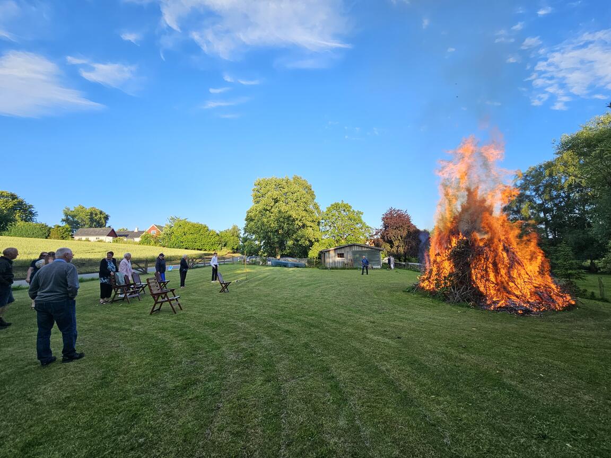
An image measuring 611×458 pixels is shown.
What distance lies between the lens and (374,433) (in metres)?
3.22

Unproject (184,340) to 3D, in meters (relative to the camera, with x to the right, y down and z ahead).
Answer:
(-2.77, 2.56, 6.50)

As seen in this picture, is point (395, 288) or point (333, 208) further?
point (333, 208)

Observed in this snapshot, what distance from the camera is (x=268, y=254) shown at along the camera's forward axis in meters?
50.1

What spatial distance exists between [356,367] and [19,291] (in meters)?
19.8

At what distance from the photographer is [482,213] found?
12.0 meters

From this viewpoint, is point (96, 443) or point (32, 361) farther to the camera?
point (32, 361)

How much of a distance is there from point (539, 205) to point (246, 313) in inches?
1804

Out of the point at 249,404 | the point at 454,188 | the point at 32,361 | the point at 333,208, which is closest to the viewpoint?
the point at 249,404

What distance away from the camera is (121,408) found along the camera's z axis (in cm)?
379

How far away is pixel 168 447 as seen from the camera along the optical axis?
306 cm

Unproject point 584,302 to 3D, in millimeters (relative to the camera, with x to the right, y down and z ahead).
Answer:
(10810, 2870, 10992)

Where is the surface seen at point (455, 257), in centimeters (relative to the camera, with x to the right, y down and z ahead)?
(627, 119, 1185)

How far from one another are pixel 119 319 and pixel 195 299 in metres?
3.59

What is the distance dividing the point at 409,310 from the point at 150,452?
8.58 m

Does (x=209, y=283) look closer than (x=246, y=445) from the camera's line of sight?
No

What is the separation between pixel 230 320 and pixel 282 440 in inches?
216

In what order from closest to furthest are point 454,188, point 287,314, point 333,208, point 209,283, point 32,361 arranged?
point 32,361 → point 287,314 → point 454,188 → point 209,283 → point 333,208

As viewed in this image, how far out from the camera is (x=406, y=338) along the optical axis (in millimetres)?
6605

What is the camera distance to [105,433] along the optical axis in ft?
10.8

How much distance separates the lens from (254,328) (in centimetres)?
745

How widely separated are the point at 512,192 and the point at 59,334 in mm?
16639

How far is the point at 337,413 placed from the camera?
3.61m
